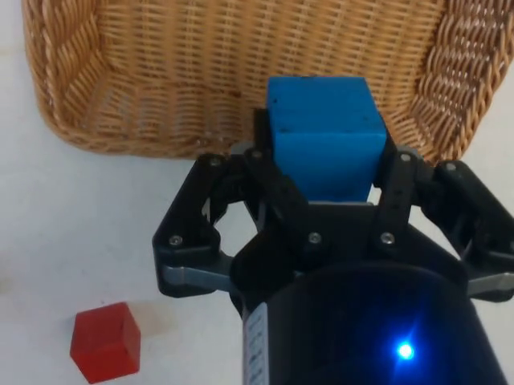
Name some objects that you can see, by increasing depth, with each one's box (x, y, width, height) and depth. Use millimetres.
wicker basket: [22, 0, 492, 161], 341 mm
red cube: [70, 302, 71, 81], 445 mm

